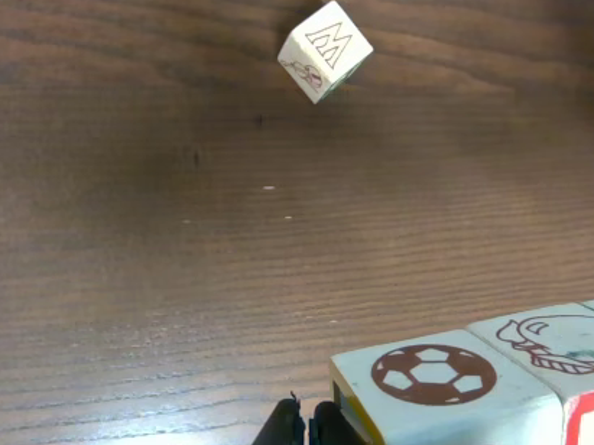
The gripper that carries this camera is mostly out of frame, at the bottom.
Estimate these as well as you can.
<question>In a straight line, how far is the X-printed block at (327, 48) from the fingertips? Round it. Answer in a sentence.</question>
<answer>The X-printed block at (327, 48) is located 7 in from the end effector's fingertips.</answer>
